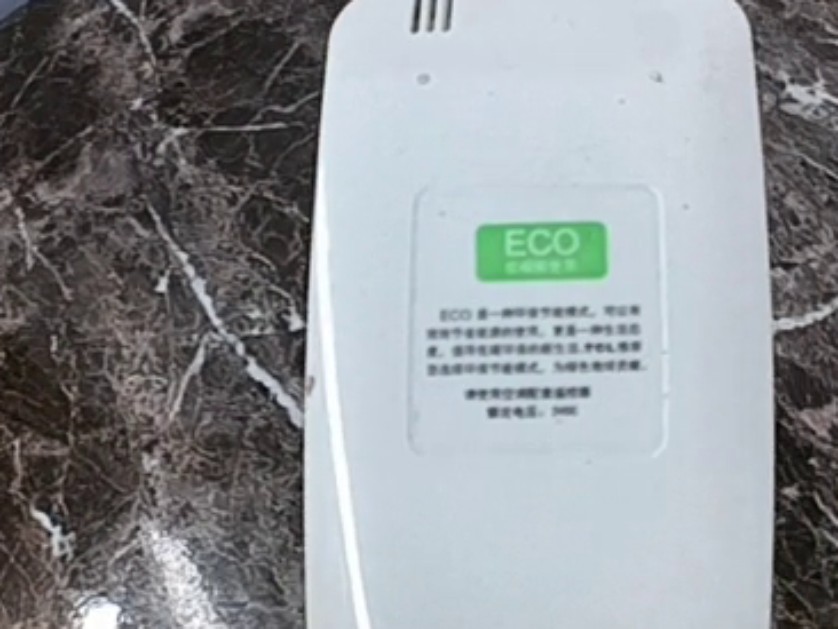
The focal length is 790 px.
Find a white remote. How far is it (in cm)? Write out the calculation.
Pixel: (539, 362)
Edge pixels: (307, 433), (772, 433)
Apparent span = 772 - 307 = 465 px
Physical span ≈ 5.2 cm
Depth = focal length * physical span / apparent span = 790 * 5.2 / 465 = 8.8 cm
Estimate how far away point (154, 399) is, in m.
0.294
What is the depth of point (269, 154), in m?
0.342
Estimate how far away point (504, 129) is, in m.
0.089
